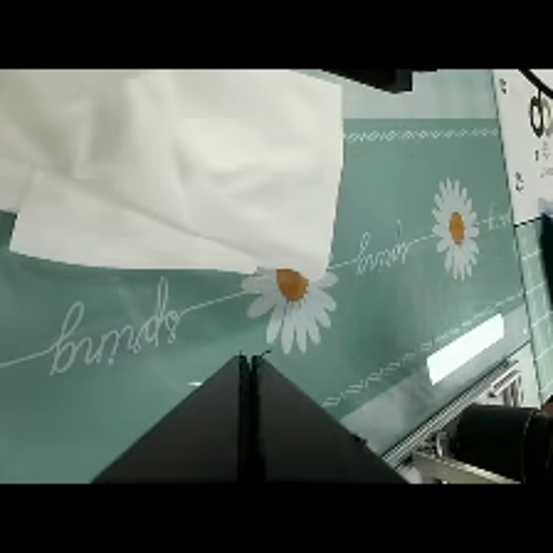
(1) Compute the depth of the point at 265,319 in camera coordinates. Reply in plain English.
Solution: The z-distance from the camera to the point at 265,319 is 45.7 cm.
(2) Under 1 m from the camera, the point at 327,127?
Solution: Yes.
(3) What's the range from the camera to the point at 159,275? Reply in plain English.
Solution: The camera sees the point at 159,275 at a depth of 38.7 cm.
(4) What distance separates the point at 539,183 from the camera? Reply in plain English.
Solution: Along the camera's viewing axis, the point at 539,183 is 92.2 cm out.
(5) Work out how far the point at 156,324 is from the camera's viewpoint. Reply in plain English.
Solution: The point at 156,324 has a depth from the camera of 38.3 cm.
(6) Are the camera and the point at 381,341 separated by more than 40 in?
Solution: No.
